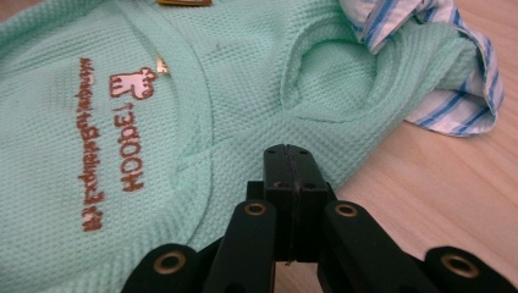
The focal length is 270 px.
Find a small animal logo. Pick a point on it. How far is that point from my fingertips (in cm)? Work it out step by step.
Where the fingertips would meet: pixel (279, 161), depth ~ 11.2 cm
Small animal logo: pixel (131, 83), depth ~ 13.0 cm
Ahead = object depth - fingertip depth = 13.0 - 11.2 = 1.8 cm
Right of the fingertips ~ -7.1 cm
Down from the fingertips ~ -3.7 cm
Straight-line distance = sqrt(ahead**2 + right**2 + down**2) = sqrt(1.8**2 + (-7.1)**2 + (-3.7)**2) = 8.2 cm
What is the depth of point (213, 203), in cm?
9.1
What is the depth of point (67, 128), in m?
0.114
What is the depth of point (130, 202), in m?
0.094
